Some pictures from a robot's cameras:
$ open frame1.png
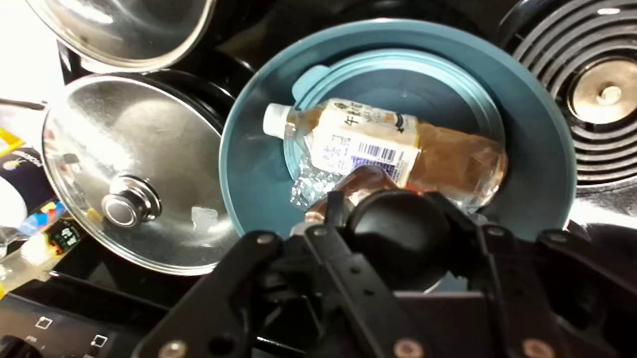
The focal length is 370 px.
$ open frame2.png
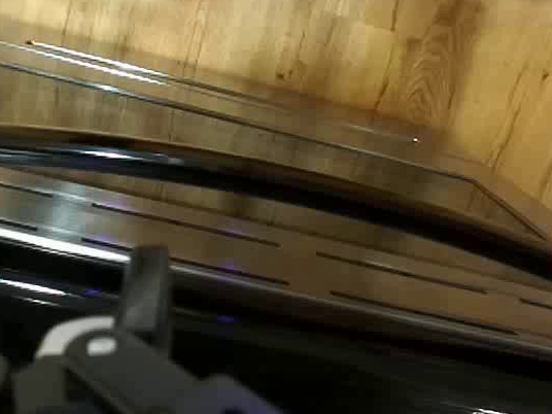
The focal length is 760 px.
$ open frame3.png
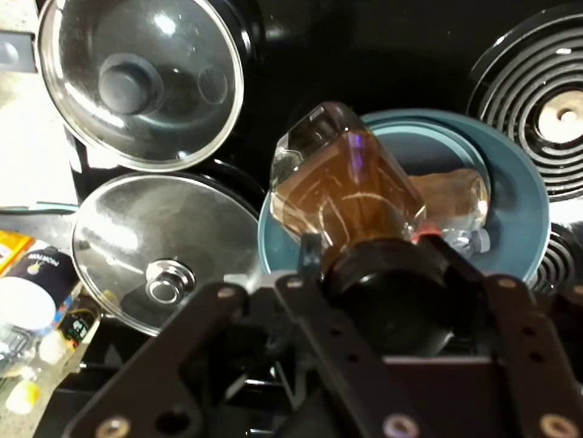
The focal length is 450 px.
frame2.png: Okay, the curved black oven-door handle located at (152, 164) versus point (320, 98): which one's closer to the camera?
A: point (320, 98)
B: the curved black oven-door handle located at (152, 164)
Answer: B: the curved black oven-door handle located at (152, 164)
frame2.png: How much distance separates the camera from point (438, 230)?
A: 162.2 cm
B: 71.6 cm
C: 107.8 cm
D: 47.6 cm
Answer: D: 47.6 cm
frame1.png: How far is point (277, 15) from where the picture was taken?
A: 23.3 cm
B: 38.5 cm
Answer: B: 38.5 cm
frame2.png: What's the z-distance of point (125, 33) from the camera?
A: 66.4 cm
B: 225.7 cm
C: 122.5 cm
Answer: C: 122.5 cm
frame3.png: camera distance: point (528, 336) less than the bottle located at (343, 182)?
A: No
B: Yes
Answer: B: Yes
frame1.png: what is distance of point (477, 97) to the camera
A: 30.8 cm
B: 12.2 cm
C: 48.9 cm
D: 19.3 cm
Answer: A: 30.8 cm
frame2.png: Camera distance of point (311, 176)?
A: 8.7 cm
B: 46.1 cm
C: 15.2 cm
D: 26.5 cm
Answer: B: 46.1 cm
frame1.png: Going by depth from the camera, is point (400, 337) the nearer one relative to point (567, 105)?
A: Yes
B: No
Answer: A: Yes
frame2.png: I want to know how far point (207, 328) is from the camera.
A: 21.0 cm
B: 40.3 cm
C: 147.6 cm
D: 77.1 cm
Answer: B: 40.3 cm
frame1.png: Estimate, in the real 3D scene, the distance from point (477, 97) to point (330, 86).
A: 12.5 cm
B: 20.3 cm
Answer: A: 12.5 cm
